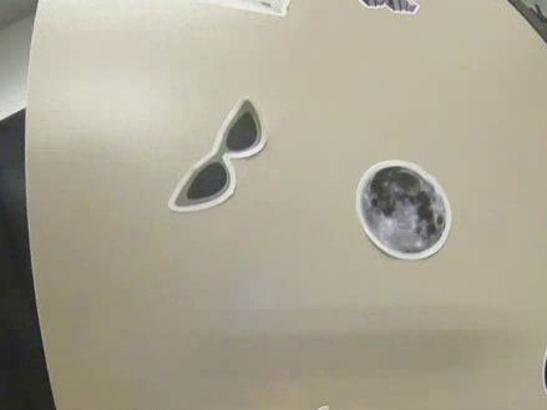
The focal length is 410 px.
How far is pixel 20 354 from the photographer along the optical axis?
2.260 feet

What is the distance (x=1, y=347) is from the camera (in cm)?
68.8

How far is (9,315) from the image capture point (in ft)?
2.34

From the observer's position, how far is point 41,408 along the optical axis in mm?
657

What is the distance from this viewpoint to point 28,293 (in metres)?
0.73

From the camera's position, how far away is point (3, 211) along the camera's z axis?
2.578ft
